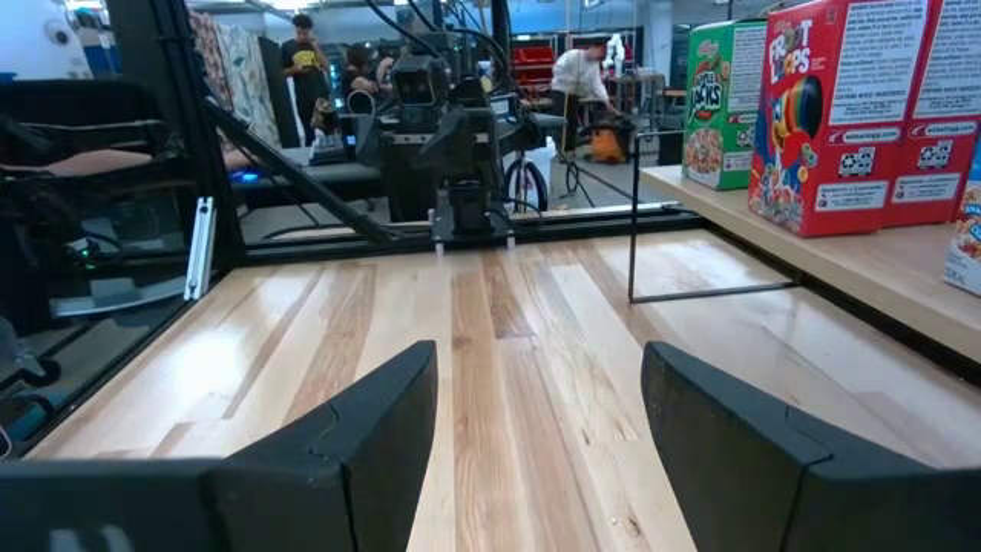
How much farther forward along the tool axis is the green cereal box at (727, 46) than the fingertips in centimeters? Digits only.
=> 30.3
sideways + vertical offset from gripper axis to the green cereal box at (727, 46)
[centimeters] Digits only. Positive means left and down.
=> (-15.7, -8.9)
How far is the red box at (944, 98) from me, looking through this camera in centimeters? Digits only.
=> 25.6
Horizontally speaking, is the red box at (944, 98) right of the tool tip?
=> yes
